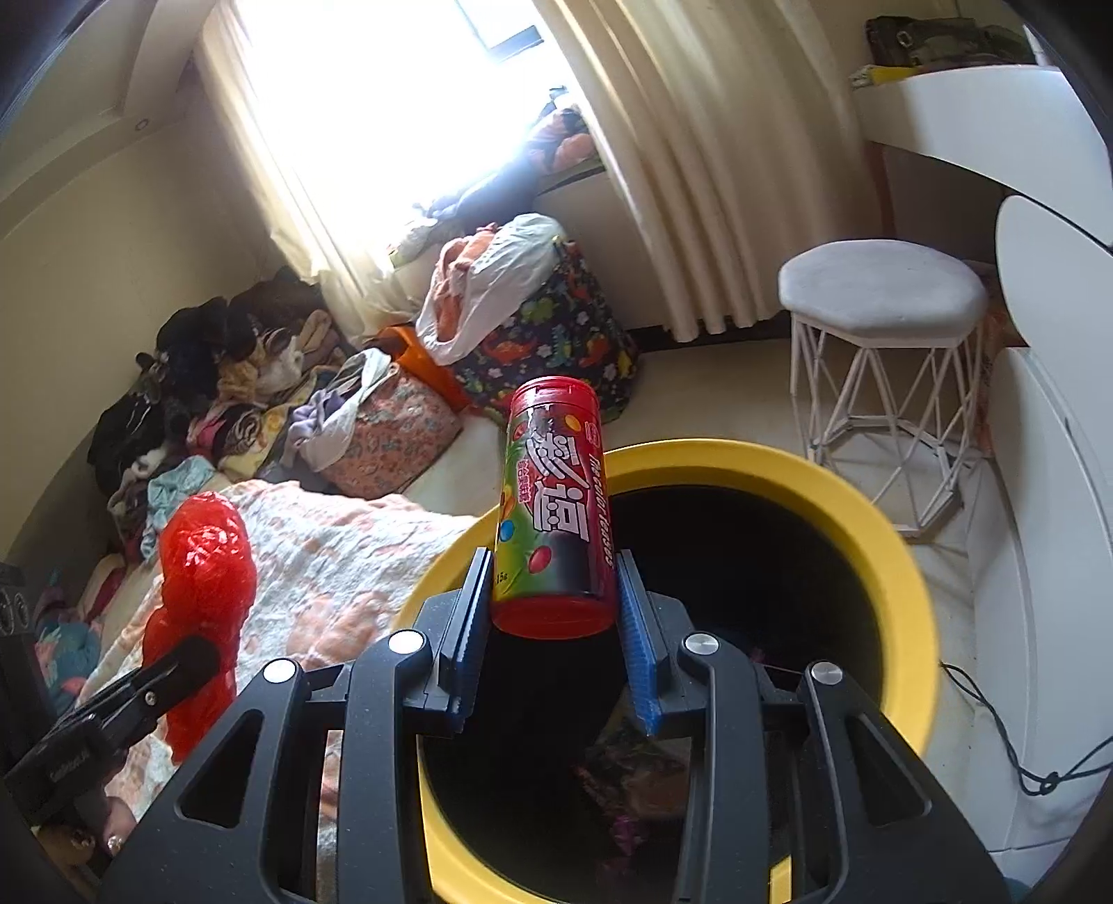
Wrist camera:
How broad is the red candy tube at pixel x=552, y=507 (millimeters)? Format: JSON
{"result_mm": 32}
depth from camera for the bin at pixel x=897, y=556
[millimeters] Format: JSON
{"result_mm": 134}
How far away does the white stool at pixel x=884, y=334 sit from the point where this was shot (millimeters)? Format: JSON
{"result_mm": 385}
